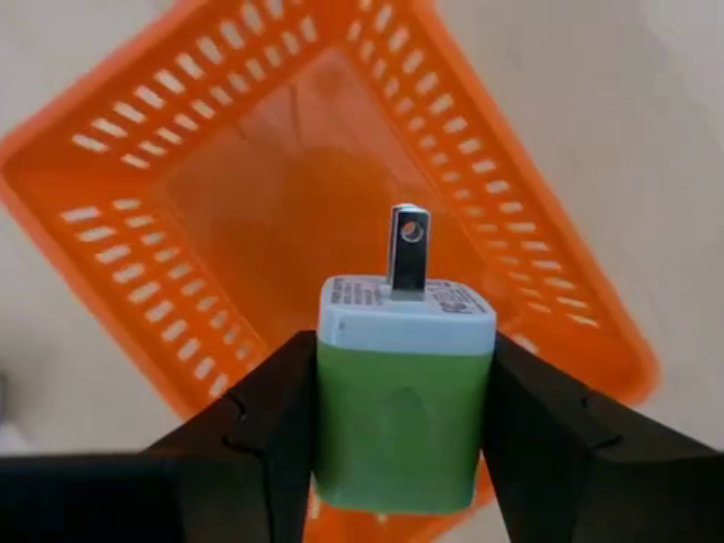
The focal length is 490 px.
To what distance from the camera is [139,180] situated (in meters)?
0.164

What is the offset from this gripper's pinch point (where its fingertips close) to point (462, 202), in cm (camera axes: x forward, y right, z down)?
(6.0, 2.6, -4.2)

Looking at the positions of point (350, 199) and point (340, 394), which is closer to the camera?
point (340, 394)

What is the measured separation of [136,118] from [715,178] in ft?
0.659

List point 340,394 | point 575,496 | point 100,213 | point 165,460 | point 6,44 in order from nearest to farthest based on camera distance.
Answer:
point 165,460
point 575,496
point 340,394
point 100,213
point 6,44

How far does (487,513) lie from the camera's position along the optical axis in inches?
7.96

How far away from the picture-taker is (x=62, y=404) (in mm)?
186

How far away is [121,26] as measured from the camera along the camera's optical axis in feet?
0.539

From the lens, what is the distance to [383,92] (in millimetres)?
165

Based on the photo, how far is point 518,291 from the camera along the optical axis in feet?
0.578

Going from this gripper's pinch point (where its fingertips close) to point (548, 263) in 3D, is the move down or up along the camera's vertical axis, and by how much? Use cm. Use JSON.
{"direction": "up", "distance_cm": 2.0}

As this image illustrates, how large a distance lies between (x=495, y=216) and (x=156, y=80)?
0.104 m

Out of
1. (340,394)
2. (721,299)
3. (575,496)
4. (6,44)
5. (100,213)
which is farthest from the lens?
(721,299)

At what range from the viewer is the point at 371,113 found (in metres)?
0.172

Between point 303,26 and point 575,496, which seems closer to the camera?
point 575,496

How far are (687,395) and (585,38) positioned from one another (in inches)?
5.66

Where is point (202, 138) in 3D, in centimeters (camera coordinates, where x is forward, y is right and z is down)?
(16.7, -5.5, -4.6)

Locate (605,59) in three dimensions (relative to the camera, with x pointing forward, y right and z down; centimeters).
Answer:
(17.4, 8.6, -7.5)

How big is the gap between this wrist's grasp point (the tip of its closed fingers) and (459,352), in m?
0.028

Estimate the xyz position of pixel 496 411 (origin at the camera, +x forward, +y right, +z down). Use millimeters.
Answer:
(86, 24, 24)

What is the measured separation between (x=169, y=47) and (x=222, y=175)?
0.059 m

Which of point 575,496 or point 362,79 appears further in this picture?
point 362,79

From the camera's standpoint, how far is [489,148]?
5.08 inches

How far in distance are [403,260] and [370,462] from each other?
3.7cm

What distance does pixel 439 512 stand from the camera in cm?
8.9

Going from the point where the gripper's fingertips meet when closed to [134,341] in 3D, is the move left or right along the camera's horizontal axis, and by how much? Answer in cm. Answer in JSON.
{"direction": "left", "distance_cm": 6.7}

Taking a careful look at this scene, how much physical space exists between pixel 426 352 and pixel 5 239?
170 mm
